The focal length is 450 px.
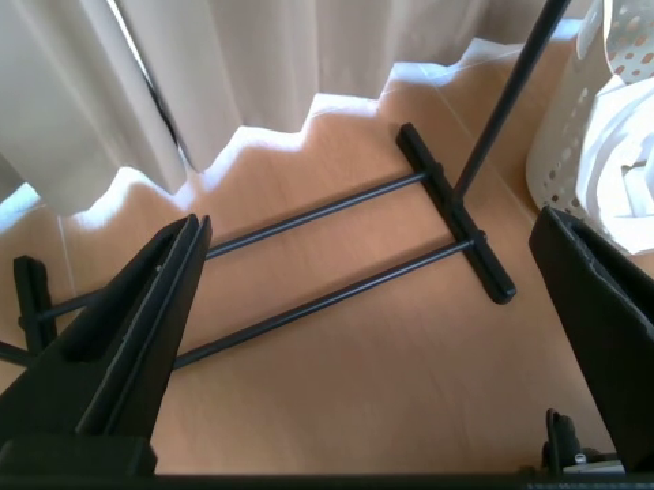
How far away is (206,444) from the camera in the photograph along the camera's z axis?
0.684 m

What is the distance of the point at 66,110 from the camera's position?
69.4 cm

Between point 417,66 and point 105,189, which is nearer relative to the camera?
point 105,189

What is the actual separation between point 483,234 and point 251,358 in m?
0.463

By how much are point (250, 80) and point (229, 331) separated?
0.441 meters

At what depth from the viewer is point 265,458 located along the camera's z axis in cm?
67.5

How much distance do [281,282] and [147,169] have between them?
32.8cm

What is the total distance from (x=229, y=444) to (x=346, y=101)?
713 millimetres

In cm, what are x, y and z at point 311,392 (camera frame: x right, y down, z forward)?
(-2.5, 23.6, 71.8)

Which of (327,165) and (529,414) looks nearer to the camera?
(529,414)

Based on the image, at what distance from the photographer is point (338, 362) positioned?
2.428 feet

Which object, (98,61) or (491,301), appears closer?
(98,61)

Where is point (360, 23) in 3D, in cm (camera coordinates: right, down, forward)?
(5.9, -39.0, 78.4)

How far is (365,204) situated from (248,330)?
32.6cm

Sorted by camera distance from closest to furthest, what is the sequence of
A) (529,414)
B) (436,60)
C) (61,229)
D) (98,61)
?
(98,61) → (529,414) → (61,229) → (436,60)

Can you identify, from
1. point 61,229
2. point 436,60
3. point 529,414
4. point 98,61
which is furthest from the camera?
point 436,60

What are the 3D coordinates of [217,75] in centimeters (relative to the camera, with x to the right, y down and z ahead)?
(-18.7, -29.1, 76.9)

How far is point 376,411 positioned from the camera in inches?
27.77

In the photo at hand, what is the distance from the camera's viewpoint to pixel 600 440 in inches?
26.91

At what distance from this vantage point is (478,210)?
87.0 cm

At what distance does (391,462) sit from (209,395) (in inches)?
11.87

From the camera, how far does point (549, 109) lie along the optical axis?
766 mm

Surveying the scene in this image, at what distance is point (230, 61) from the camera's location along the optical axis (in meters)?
0.764
